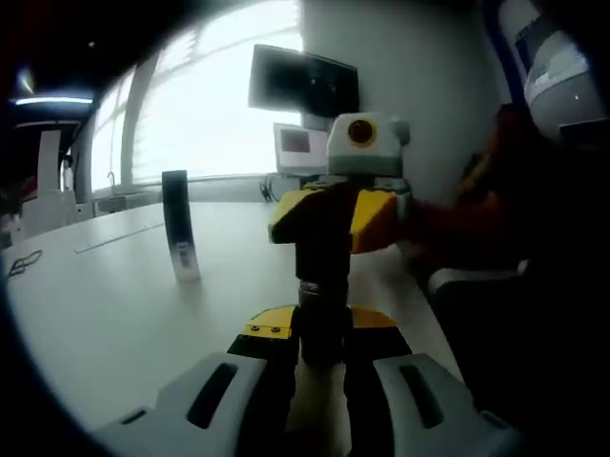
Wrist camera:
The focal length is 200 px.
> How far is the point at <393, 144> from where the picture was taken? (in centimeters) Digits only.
16.7
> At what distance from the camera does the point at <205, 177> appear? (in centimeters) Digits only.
127.6
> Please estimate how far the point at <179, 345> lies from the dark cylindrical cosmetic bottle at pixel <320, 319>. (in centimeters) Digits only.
11.3
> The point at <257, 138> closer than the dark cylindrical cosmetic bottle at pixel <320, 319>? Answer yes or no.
No
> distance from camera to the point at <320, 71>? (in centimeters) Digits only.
85.3
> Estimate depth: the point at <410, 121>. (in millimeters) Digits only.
966
